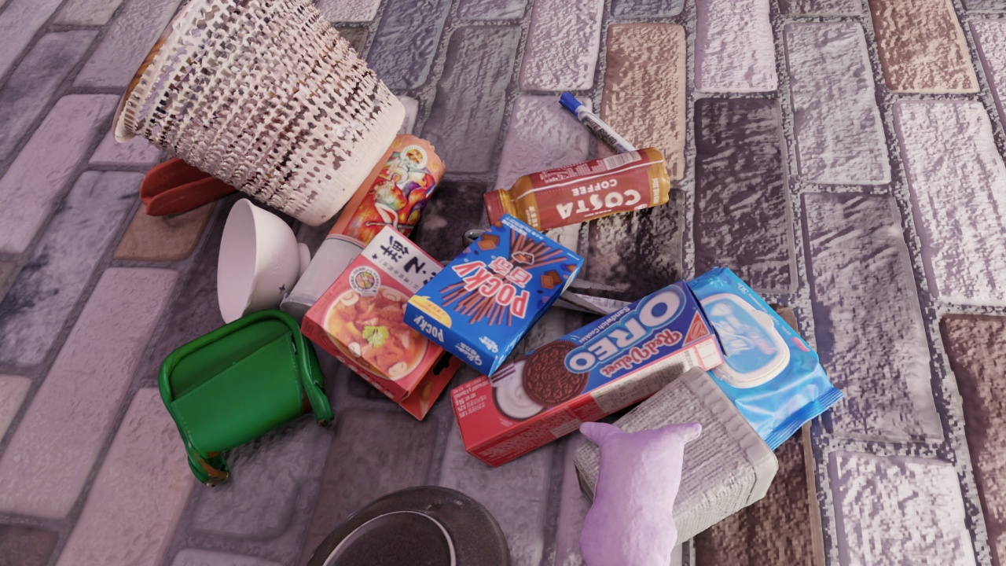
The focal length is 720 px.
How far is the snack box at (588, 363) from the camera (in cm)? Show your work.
Edges: (460, 432), (707, 319)
Real size across the line of sight ≈ 21.1 cm
Size in pixels = sqrt((707 - 460)^2 + (432 - 319)^2) = 272 px
Distance from the camera = focal length * real size / size in pixels = 720 * 21.1 / 272 = 55.9 cm
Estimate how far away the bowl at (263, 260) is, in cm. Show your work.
Edges: (240, 198), (239, 318)
Real size across the line of sight ≈ 11.3 cm
Size in pixels = sqrt((240 - 239)^2 + (318 - 198)^2) = 120 px
Distance from the camera = focal length * real size / size in pixels = 720 * 11.3 / 120 = 67.8 cm
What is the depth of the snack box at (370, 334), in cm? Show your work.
Edges: (337, 277), (458, 368)
Real size across the line of sight ≈ 12.9 cm
Size in pixels = sqrt((458 - 337)^2 + (368 - 277)^2) = 151 px
Distance from the camera = focal length * real size / size in pixels = 720 * 12.9 / 151 = 61.5 cm
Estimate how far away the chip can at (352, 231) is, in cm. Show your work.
Edges: (430, 143), (300, 322)
Real size across the line of sight ≈ 21.3 cm
Size in pixels = sqrt((430 - 300)^2 + (322 - 143)^2) = 221 px
Distance from the camera = focal length * real size / size in pixels = 720 * 21.3 / 221 = 69.4 cm
